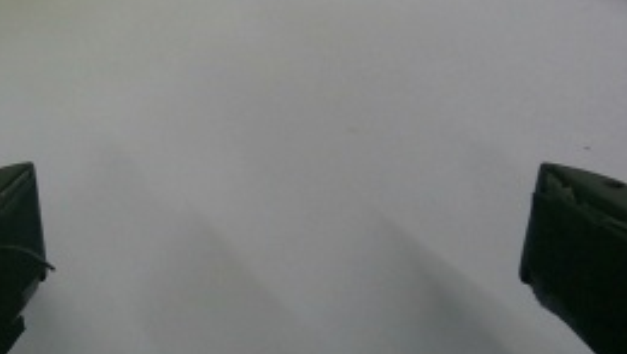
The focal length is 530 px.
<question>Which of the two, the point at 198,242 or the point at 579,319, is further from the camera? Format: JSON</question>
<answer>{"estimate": "point at 198,242"}</answer>
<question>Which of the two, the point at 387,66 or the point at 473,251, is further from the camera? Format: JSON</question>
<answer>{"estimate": "point at 387,66"}</answer>
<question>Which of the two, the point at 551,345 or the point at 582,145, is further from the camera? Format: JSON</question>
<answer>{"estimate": "point at 582,145"}</answer>
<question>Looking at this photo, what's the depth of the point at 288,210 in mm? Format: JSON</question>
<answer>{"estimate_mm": 133}</answer>
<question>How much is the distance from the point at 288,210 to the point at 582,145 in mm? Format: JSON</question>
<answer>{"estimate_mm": 80}</answer>
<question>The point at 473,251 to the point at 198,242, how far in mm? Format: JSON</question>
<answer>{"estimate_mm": 66}</answer>
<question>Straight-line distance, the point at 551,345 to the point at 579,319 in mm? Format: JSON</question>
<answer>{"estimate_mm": 44}</answer>
